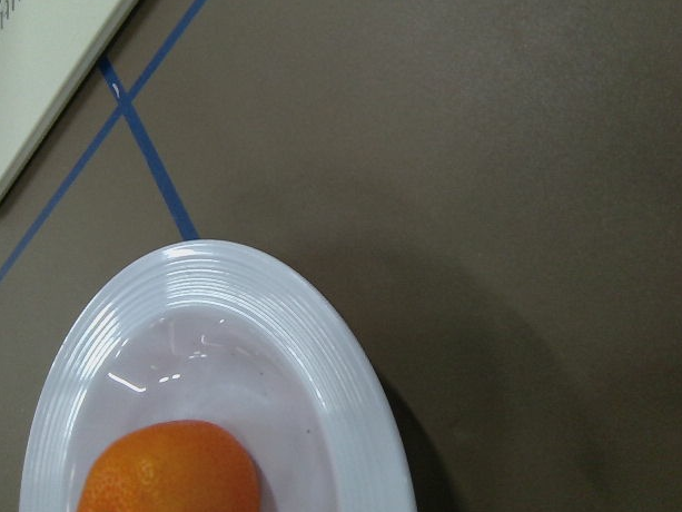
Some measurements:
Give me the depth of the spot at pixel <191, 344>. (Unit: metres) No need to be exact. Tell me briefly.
In this image, the depth of the spot at pixel <191, 344> is roughly 0.24 metres.
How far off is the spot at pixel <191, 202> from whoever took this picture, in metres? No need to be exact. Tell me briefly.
In camera coordinates, the spot at pixel <191, 202> has a depth of 0.29 metres.
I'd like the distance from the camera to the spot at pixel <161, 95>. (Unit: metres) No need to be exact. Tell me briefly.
In this image, the depth of the spot at pixel <161, 95> is roughly 0.32 metres.
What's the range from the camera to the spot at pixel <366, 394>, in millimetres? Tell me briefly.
The camera sees the spot at pixel <366, 394> at a depth of 167 millimetres.
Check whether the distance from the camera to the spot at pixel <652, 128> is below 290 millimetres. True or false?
true
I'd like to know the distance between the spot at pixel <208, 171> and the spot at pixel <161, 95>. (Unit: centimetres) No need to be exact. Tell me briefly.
Straight-line distance, the spot at pixel <208, 171> to the spot at pixel <161, 95>: 8 centimetres.
